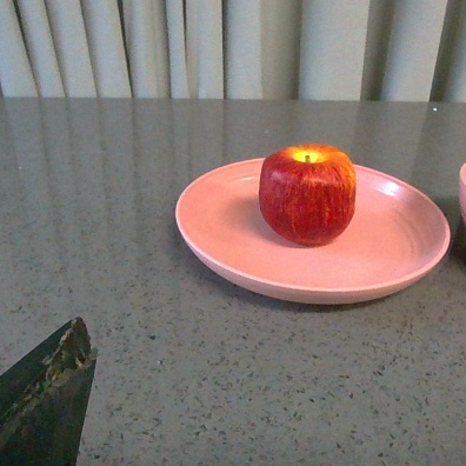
The gap from the gripper tips to the plate at x=394, y=241 is around 270 mm.
With the gripper as reference, the apple at x=308, y=180 sits to the right.
The along-axis distance from the fingertips to the apple at x=308, y=180 works out to 204 mm.
